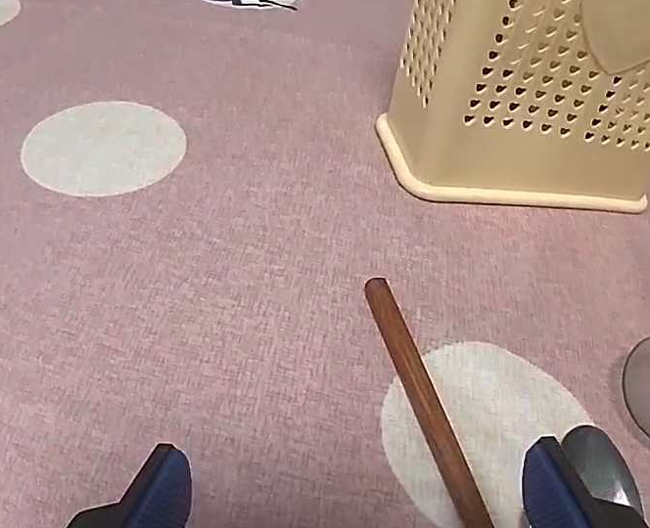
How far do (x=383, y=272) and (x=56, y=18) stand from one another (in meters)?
0.27

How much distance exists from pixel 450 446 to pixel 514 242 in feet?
0.34

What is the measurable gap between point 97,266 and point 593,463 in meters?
0.16

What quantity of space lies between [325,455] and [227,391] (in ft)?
0.11

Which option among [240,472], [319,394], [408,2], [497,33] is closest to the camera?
[240,472]

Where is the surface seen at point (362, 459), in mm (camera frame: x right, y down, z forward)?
(10, 52, 153)

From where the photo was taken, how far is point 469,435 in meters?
0.16

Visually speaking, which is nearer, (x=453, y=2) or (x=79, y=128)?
(x=453, y=2)

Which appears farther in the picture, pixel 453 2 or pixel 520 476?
pixel 453 2

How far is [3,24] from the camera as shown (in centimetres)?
30.8

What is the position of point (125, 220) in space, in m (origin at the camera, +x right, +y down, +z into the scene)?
(-0.070, -0.016, 0.204)

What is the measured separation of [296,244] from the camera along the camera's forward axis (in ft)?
0.69

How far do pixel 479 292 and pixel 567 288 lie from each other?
0.04 m

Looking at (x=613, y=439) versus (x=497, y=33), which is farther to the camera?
(x=497, y=33)

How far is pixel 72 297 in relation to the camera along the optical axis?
17.6 cm

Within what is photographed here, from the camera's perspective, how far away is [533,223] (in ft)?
0.79

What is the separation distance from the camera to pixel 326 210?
0.22 meters

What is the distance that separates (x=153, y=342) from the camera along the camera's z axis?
169 millimetres

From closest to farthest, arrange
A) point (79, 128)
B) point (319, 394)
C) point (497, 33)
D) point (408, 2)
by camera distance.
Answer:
point (319, 394) < point (497, 33) < point (79, 128) < point (408, 2)

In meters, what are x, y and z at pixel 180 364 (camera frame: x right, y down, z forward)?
(-0.041, 0.028, 0.166)

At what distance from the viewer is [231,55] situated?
30.7 cm

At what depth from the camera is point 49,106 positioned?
0.820ft

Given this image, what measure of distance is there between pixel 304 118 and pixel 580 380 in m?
0.17
